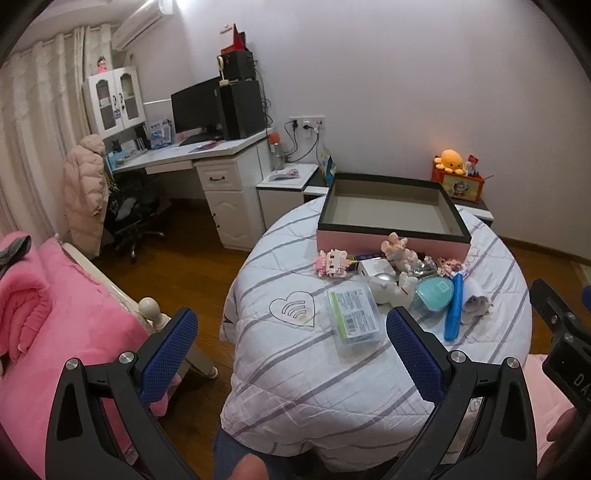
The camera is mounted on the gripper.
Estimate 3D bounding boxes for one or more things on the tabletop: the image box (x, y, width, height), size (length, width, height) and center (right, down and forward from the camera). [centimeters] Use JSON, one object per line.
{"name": "blue cylindrical tube", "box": [444, 273, 19, 68], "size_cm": [9.8, 2.3, 2.8], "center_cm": [22.5, 9.4, 25.5]}
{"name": "teal round container", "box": [411, 277, 43, 41], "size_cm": [6.5, 5.1, 2.6], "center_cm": [20.2, 8.0, 27.9]}

